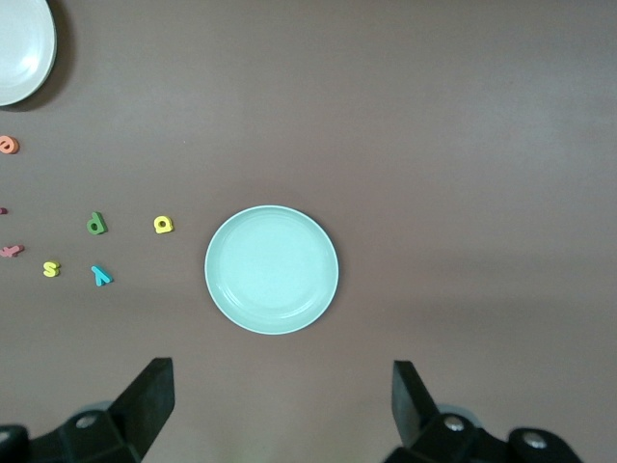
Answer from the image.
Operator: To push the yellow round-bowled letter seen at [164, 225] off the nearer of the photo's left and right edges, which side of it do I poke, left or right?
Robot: right
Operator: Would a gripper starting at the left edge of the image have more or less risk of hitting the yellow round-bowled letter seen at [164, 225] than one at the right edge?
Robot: more
